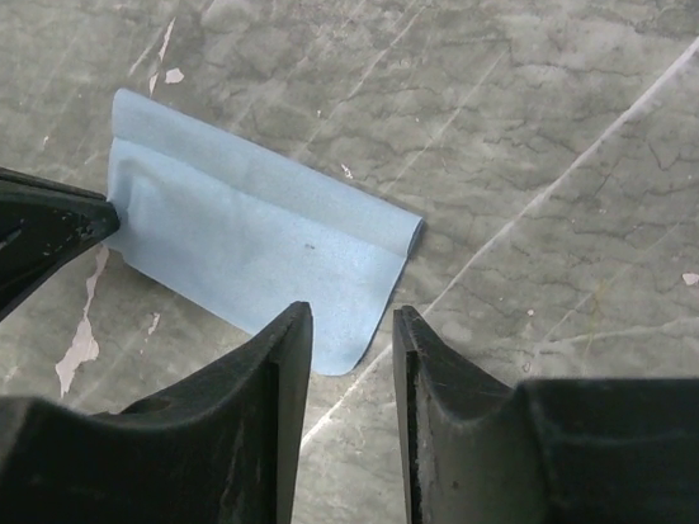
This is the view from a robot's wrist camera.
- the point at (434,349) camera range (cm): 11
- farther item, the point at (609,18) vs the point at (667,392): point at (609,18)
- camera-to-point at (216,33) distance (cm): 20
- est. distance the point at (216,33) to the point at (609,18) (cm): 14
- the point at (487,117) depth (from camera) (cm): 16
